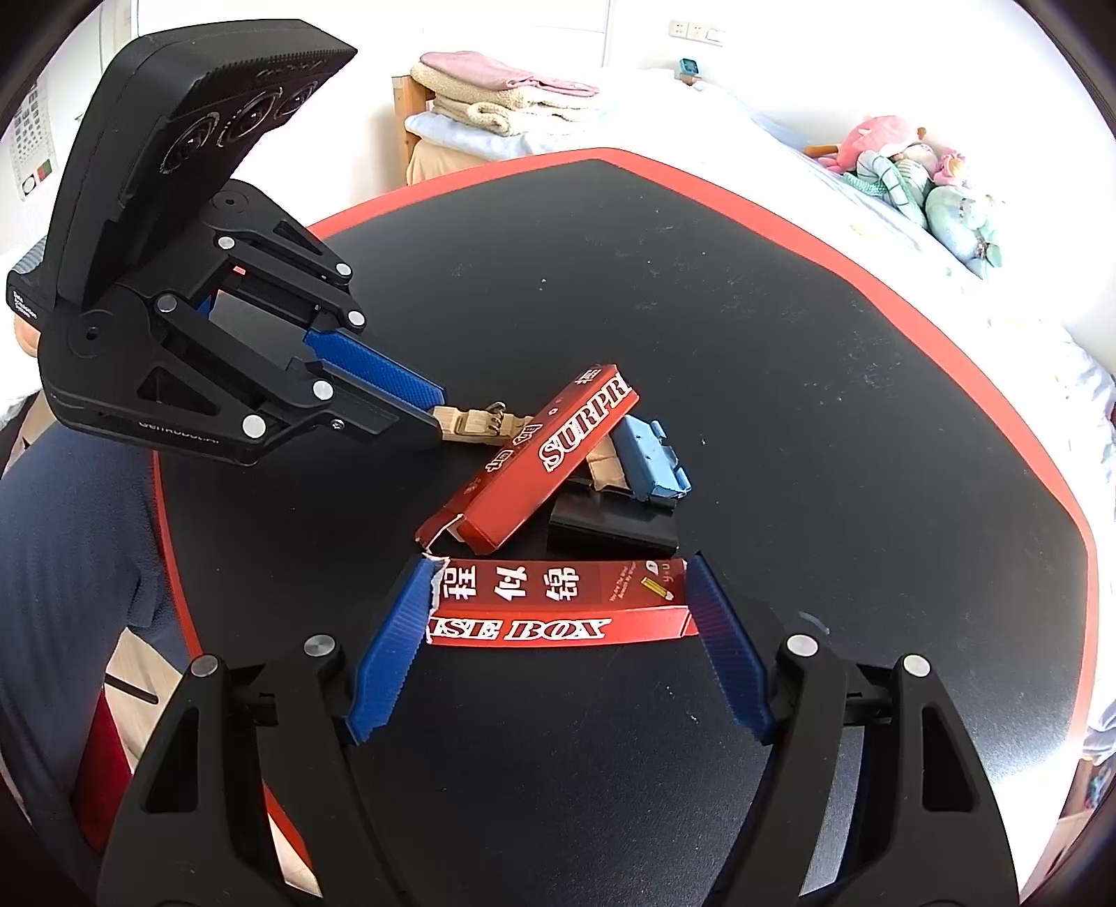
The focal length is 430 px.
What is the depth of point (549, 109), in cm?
56.6
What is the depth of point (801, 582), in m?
0.136
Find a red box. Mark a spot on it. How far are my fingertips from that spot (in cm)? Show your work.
Where the fingertips would meet: pixel (561, 571), depth ~ 12.9 cm
Red box: pixel (540, 458), depth ~ 13.9 cm
Forward = object depth - fingertip depth = 13.9 - 12.9 = 1.0 cm
Right of the fingertips ~ -0.6 cm
Down from the fingertips ~ -3.5 cm
Straight-line distance = sqrt(forward**2 + right**2 + down**2) = sqrt(1.0**2 + (-0.6)**2 + (-3.5)**2) = 3.7 cm
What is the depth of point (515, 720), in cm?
10.7
